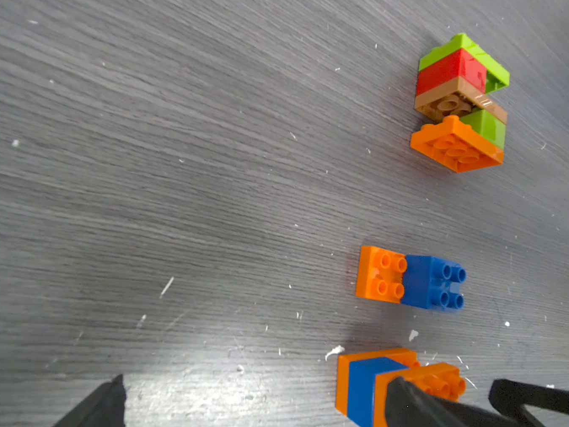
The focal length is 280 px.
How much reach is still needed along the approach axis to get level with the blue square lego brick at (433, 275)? about 88 mm
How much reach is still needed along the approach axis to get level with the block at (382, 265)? about 92 mm
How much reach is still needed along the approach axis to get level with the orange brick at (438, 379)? about 47 mm
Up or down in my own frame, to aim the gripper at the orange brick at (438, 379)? down
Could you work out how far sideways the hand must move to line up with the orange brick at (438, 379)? right: 107 mm
